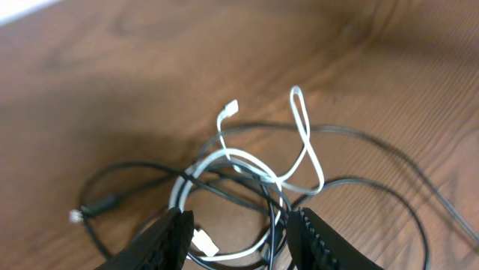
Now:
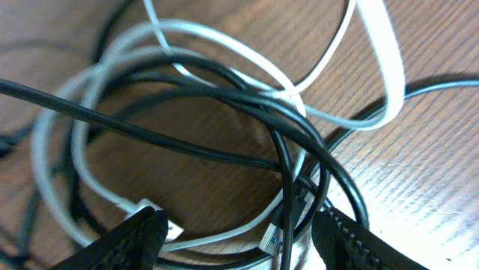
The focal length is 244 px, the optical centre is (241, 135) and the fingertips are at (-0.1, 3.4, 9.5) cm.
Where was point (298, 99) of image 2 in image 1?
[279, 183]
